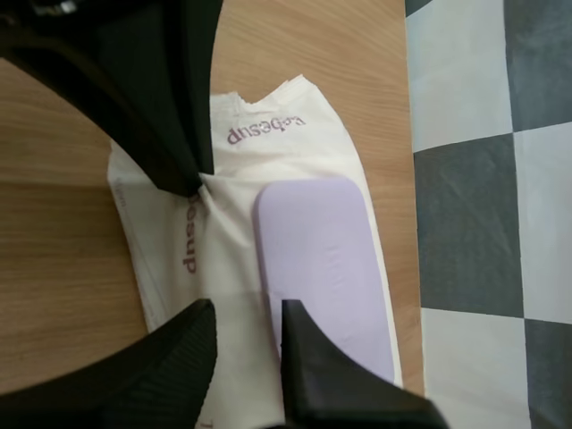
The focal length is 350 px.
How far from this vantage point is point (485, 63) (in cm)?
30.3

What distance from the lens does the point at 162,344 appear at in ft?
0.270

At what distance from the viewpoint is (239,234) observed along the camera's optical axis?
0.132 m

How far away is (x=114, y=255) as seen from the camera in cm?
16.6

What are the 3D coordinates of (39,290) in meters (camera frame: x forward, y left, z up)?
(0.147, 0.106, -0.031)

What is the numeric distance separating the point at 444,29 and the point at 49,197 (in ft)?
1.178

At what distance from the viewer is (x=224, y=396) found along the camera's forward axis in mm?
129

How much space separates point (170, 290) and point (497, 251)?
270 mm

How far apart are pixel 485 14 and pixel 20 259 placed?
38.6 centimetres

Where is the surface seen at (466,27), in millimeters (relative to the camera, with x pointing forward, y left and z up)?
(317, -165, 177)

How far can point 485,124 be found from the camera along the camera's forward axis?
30.1cm

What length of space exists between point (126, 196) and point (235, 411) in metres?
0.106

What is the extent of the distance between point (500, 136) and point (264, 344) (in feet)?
0.904

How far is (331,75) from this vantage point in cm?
27.6

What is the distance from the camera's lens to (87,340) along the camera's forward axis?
15.6cm

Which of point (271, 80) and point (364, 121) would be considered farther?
point (364, 121)

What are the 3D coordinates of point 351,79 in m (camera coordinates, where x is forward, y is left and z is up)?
(0.292, -0.054, 0.117)

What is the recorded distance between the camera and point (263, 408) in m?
0.131

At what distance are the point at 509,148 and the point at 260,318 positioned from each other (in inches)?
10.56

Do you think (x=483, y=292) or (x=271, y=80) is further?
(x=483, y=292)

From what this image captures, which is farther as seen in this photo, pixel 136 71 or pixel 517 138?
pixel 517 138

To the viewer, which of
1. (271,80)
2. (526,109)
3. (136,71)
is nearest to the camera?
(136,71)

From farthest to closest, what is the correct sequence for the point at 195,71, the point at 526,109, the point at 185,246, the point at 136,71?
1. the point at 526,109
2. the point at 185,246
3. the point at 195,71
4. the point at 136,71
